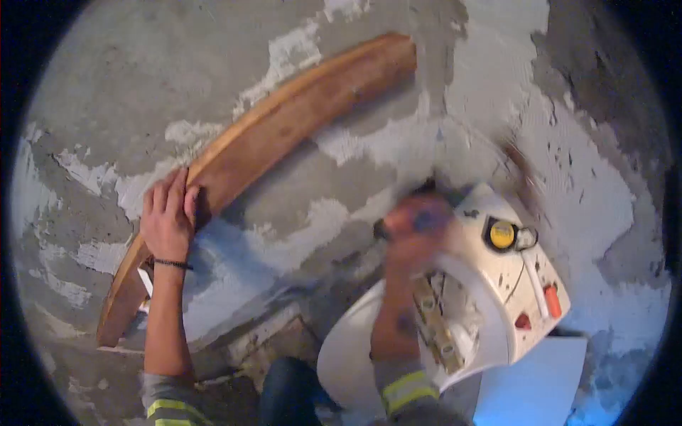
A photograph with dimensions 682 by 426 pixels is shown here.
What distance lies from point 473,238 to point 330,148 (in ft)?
1.214

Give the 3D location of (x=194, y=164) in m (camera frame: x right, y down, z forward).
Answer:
(-0.221, -0.081, 0.256)

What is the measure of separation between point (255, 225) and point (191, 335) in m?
0.769

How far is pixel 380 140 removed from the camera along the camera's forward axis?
50.7 centimetres

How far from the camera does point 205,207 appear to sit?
0.280 metres

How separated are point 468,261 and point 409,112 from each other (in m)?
0.384

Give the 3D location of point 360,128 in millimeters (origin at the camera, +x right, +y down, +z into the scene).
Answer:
(30, -195, 438)

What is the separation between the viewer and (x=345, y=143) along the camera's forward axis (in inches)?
17.74

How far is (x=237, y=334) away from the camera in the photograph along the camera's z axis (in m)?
0.958

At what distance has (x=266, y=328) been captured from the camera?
1026mm

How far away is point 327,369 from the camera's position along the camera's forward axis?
0.556 m

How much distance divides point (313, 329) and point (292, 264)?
1.648 ft

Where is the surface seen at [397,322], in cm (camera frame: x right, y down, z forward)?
(9.6, 19.2, 37.1)

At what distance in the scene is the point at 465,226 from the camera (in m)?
0.449

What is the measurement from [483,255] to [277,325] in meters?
1.038

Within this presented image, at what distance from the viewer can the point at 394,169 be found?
651 mm

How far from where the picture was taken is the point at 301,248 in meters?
0.692
